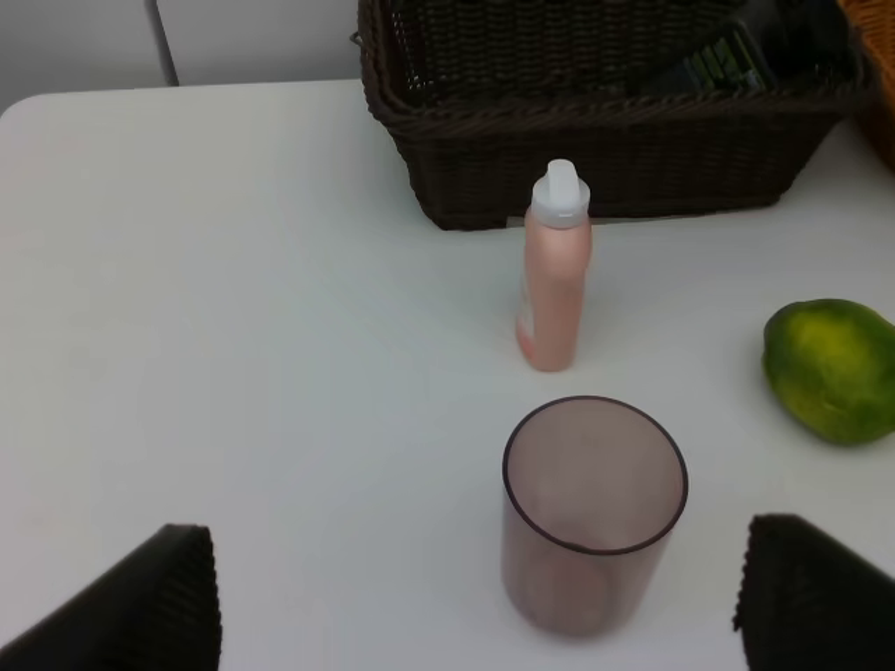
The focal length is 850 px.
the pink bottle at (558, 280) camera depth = 0.419 m
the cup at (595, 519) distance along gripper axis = 0.223 m
